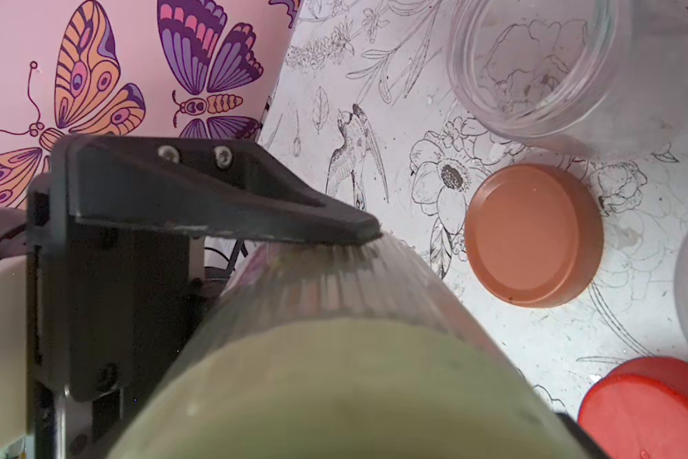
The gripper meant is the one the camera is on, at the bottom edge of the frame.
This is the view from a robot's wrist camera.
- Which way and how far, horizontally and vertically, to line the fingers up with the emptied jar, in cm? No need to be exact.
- 9 centimetres to the right / 5 centimetres up
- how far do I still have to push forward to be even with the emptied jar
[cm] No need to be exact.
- 11 centimetres
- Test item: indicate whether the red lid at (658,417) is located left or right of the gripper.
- right
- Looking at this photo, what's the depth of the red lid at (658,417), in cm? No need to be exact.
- 21 centimetres
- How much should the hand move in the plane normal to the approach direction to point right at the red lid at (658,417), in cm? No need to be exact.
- 14 centimetres to the right / 9 centimetres down
